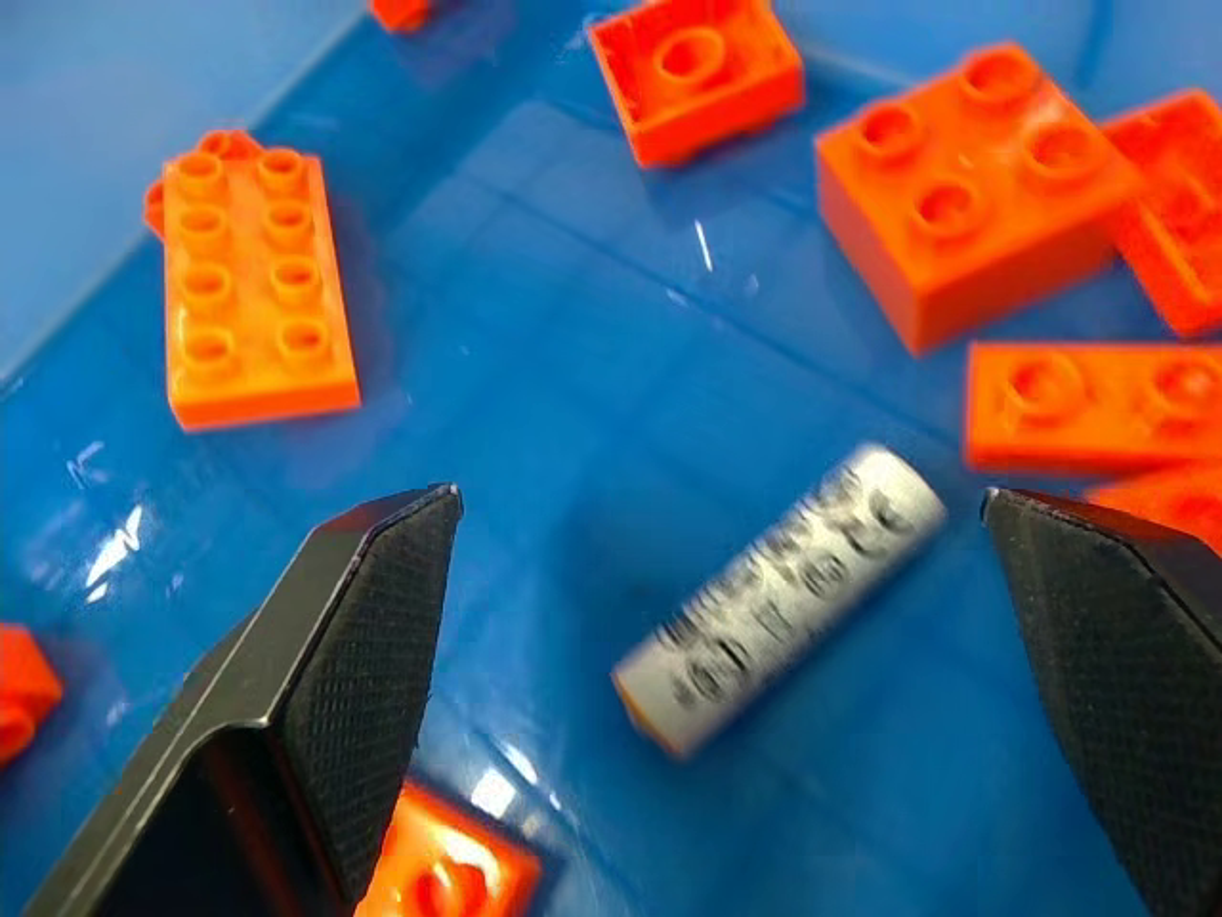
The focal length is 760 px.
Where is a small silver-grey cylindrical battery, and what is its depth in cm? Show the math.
Pixel: (781, 598)
Opposite edges: (637, 725), (917, 474)
Apparent span = √((917 − 637)² + (725 − 474)²) = 376 px
Actual span ≈ 5.0 cm
Distance from the camera = focal length × actual span ÷ apparent span = 760 × 5.0 ÷ 376 = 10.1 cm
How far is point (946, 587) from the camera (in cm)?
10.4
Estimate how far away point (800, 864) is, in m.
0.095
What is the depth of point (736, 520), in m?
0.115
